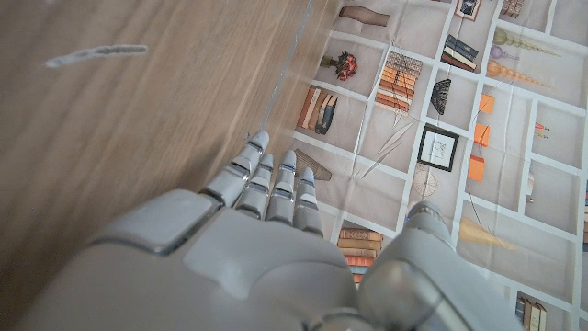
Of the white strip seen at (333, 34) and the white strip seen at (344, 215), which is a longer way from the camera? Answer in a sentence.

That's the white strip seen at (333, 34).

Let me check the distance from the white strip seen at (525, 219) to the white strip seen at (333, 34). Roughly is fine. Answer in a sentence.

My estimate is 29 in.

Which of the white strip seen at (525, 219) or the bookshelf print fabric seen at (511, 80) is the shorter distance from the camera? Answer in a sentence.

The white strip is in front.

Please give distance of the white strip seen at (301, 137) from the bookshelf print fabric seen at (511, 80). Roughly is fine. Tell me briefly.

roughly 26 in

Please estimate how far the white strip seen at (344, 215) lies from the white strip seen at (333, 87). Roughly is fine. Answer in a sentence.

I get 14 in.

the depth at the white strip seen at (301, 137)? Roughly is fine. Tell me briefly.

Approximately 23 in.

